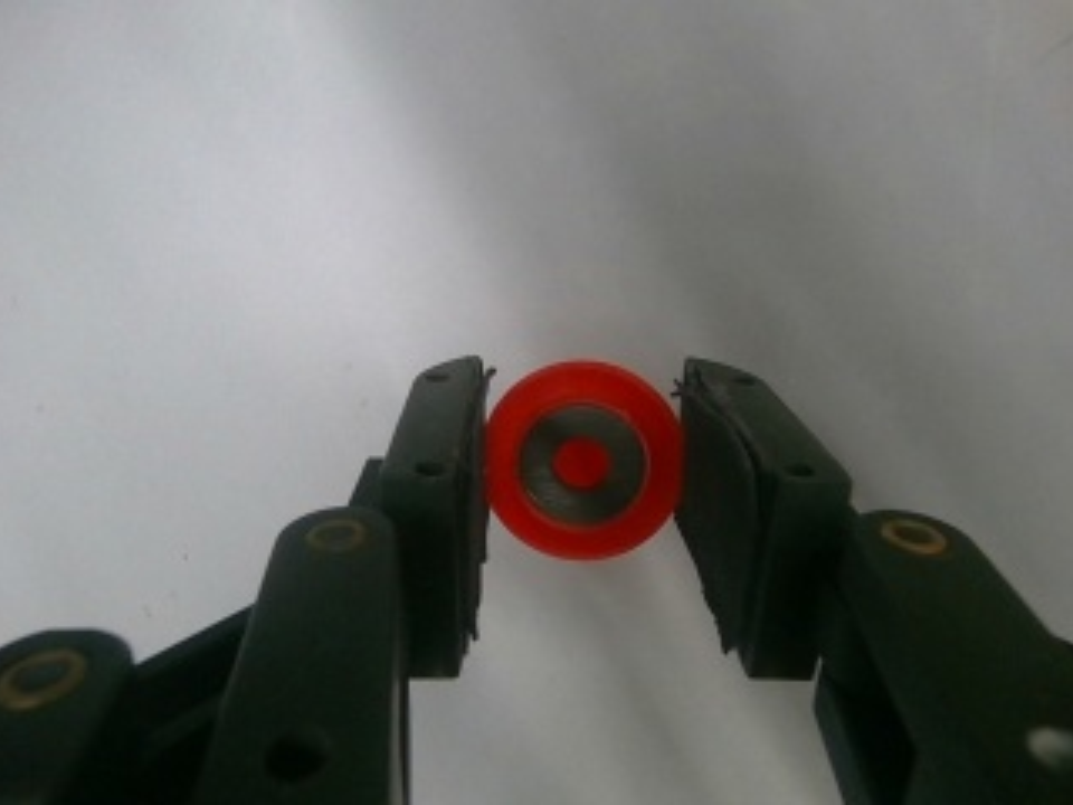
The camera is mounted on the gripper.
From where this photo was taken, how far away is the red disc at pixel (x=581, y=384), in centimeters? 8.7 centimeters
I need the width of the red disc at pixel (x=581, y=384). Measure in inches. 0.9 inches
